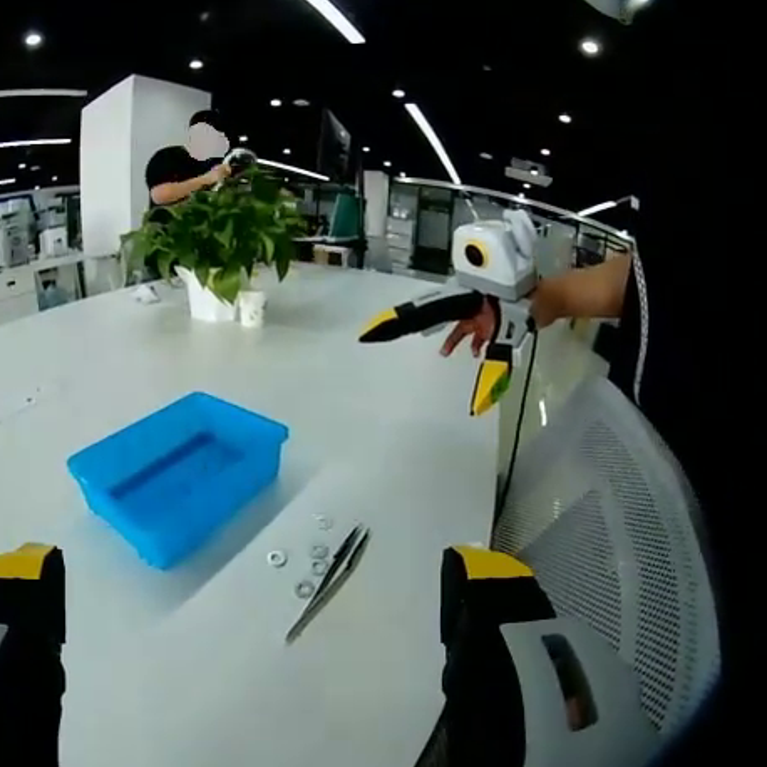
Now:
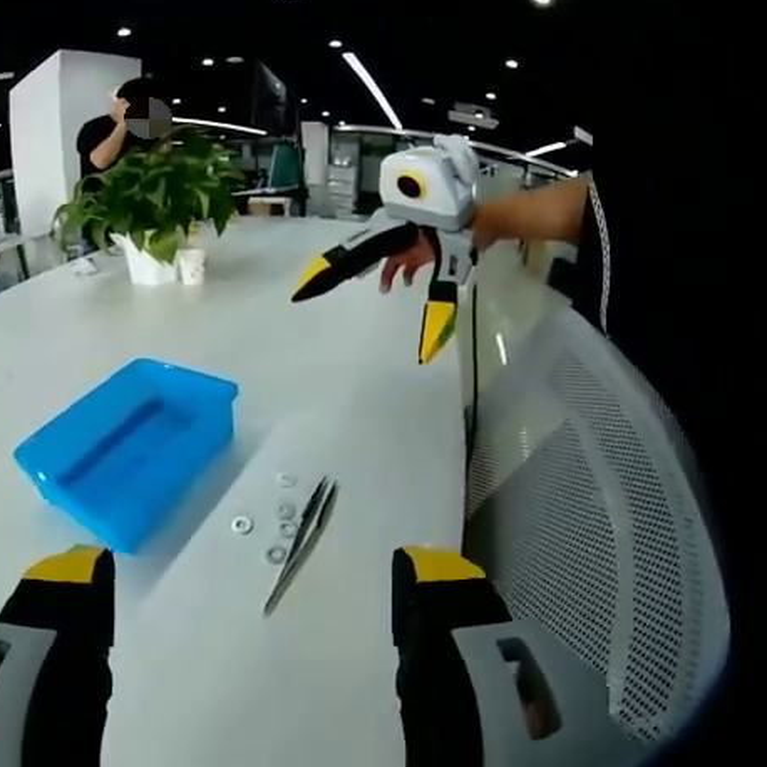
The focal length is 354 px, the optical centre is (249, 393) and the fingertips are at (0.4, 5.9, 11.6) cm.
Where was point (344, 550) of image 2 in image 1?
[370, 589]
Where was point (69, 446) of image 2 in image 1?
[122, 463]
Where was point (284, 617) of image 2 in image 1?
[306, 645]
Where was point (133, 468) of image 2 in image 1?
[179, 492]
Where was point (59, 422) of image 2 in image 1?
[115, 439]
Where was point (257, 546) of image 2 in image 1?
[288, 579]
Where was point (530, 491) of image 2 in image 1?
[550, 554]
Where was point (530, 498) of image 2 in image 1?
[549, 560]
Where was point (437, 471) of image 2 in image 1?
[468, 524]
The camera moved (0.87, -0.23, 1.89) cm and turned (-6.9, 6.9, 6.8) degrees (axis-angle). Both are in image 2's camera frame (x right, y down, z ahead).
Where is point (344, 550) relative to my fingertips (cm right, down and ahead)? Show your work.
Match in image 1: (370, 589)
Lens distortion: too large to triangulate
Depth ≈ 22.4 cm
Right of the camera ≈ 6.6 cm
Down from the camera ≈ 10.9 cm
Offset = (right, down, depth) - fingertips = (6.6, 10.9, 22.4) - (0.4, 5.9, 11.6) = (6.2, 5.0, 10.8) cm
Between the fingers? no
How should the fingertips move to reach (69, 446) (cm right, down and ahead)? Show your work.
Match in image 1: (122, 463)
Lens distortion: too large to triangulate
Depth ≈ 28.3 cm
Right of the camera ≈ -16.0 cm
Down from the camera ≈ 4.7 cm
Offset = (right, down, depth) - fingertips = (-16.0, 4.7, 28.3) - (0.4, 5.9, 11.6) = (-16.4, -1.2, 16.7) cm
Between the fingers? no
